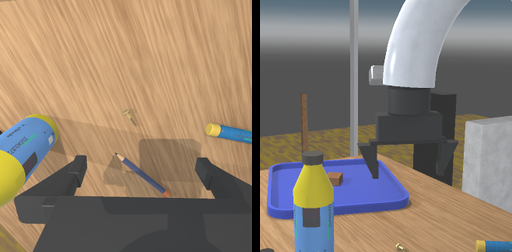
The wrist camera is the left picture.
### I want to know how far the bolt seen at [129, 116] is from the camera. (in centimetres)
26.7

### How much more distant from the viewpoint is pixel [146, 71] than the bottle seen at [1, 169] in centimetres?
8.9

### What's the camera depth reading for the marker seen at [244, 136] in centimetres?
26.8

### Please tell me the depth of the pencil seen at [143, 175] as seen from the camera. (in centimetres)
30.3

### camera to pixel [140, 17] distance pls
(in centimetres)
22.5

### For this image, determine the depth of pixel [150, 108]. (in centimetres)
27.0

